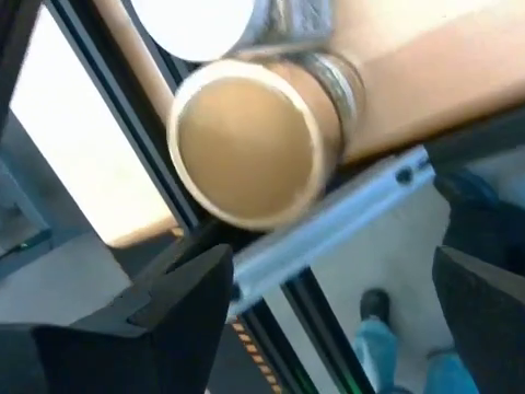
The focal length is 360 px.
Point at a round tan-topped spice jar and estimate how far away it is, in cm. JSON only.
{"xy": [256, 141], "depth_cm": 11.9}
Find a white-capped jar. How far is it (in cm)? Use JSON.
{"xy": [207, 31], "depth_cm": 11.3}
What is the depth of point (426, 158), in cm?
21.1
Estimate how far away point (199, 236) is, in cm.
21.0
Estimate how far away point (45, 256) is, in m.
1.532
